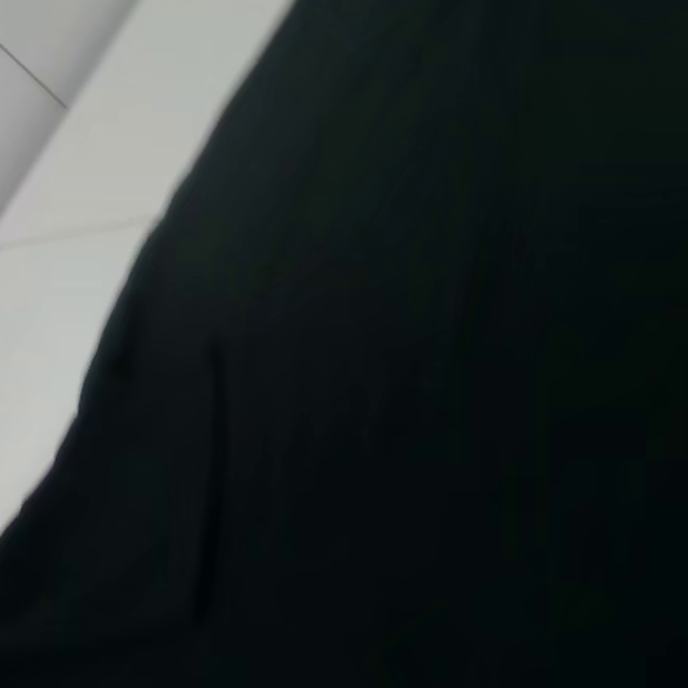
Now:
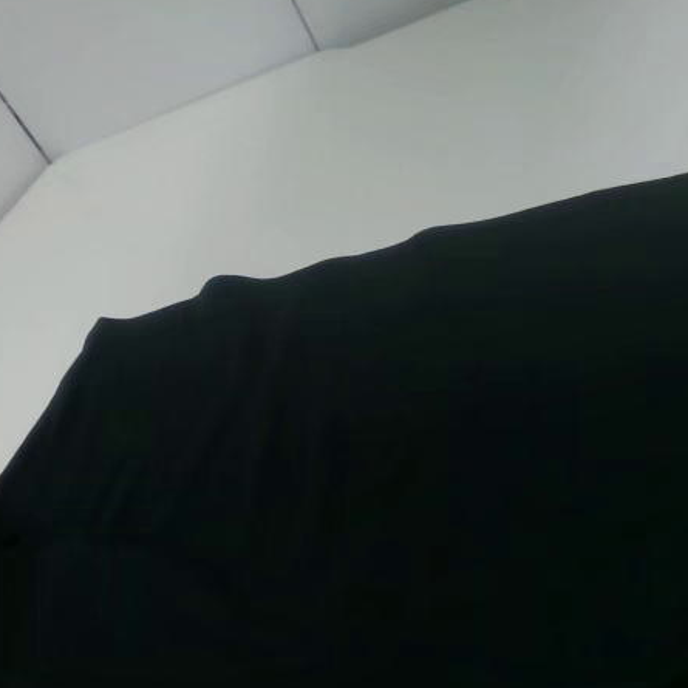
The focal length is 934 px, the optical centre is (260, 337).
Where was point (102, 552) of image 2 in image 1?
[333, 206]
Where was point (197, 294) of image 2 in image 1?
out of view
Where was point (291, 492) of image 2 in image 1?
[527, 125]
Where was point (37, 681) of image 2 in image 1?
[285, 317]
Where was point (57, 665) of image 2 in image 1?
[302, 303]
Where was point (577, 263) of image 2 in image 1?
out of view
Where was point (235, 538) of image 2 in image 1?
[469, 176]
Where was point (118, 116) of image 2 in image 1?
out of view
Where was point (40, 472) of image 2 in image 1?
[262, 144]
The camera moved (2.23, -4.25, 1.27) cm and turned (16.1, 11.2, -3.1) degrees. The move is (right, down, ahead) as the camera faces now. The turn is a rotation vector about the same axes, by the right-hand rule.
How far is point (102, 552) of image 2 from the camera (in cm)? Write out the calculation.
Same point in image 1: (333, 206)
Lens distortion: small
With the camera's turn undone = (333, 206) rotated by (-16.1, -11.2, 3.1) degrees = (148, 470)
Parallax in y = 470 − 552 = -82 px
Pixels from centre = 470 − 337 = 133 px
Depth = (focal length × move down − pixels from centre × move ahead) ÷ parallax = (934 × (-4.25) − 133 × 1.27) ÷ (-82) = (-3969.5 − 168.91) ÷ (-82) = -4138.41 ÷ (-82) = 50.5 cm
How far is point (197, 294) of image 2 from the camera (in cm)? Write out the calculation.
Same point in image 1: out of view, so can't triangulate
Estimated depth ≈ 68.5 cm
